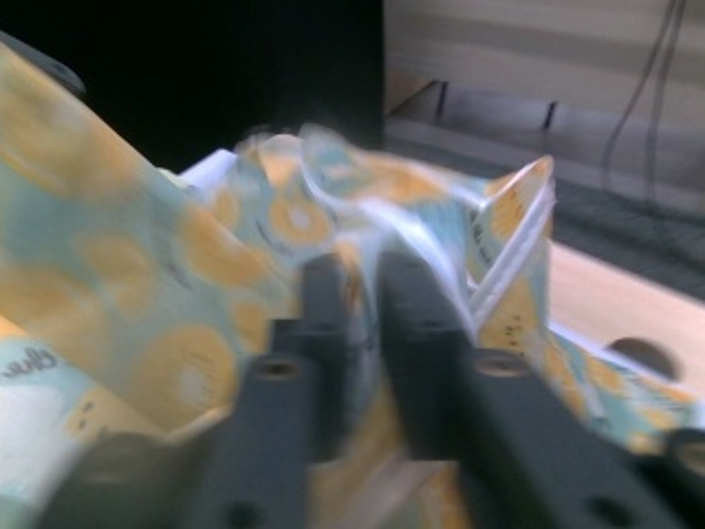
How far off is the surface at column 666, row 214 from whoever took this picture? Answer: 1355 mm
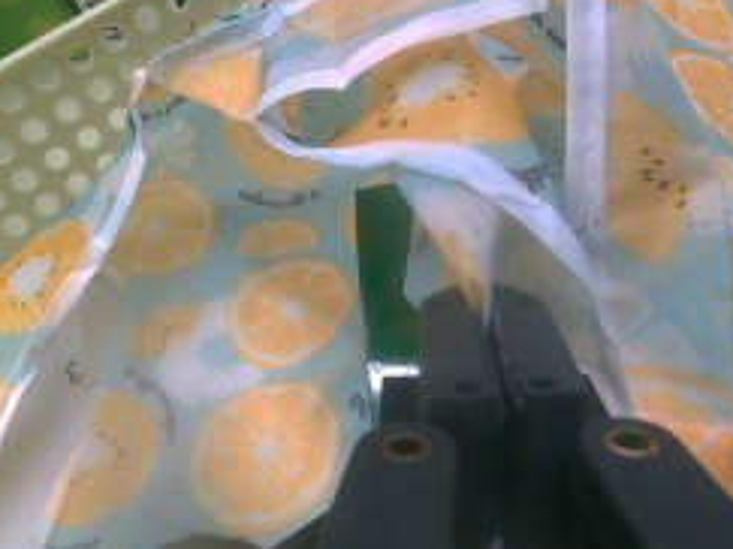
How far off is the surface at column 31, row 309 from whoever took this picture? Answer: 235 mm
